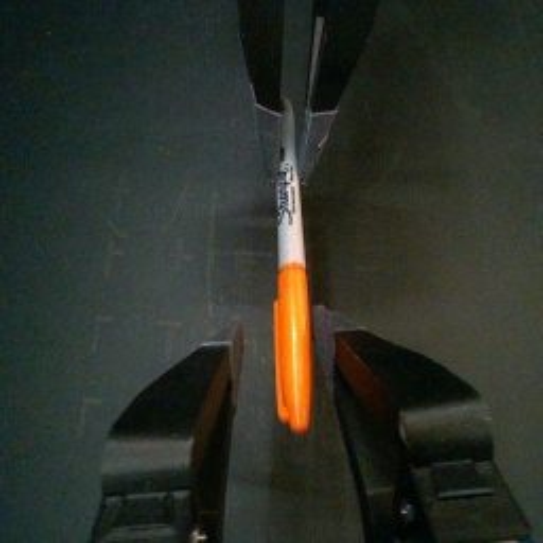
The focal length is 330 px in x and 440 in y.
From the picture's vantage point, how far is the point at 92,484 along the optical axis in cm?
19.2

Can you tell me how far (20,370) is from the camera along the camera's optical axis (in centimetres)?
21.1

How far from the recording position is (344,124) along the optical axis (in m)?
0.27

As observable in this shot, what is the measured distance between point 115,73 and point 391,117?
9.32 inches

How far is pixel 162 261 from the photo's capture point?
0.23 m

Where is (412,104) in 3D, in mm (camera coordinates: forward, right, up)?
(278, 120, 108)

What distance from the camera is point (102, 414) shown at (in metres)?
0.20

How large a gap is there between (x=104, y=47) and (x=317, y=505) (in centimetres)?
32.5

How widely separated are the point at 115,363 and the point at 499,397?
247mm

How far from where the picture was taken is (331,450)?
0.20 m

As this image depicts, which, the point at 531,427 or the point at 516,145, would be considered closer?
the point at 531,427

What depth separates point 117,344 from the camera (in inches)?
8.49

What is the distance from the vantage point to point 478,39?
30.3 cm

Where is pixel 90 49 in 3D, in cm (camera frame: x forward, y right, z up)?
(29.2, -16.1, 15.1)

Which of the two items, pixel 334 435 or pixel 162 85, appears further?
pixel 162 85

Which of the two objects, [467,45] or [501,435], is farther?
[467,45]

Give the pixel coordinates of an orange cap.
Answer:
(291, 361)

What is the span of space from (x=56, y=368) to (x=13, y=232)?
0.09 m
